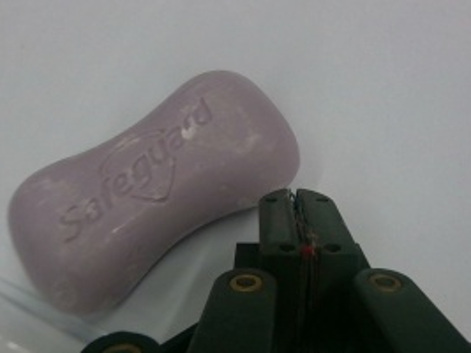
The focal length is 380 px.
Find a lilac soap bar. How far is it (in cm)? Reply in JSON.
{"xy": [103, 210], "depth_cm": 11.1}
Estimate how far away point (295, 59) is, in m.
0.160
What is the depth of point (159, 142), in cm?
11.7
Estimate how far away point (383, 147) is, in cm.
14.7
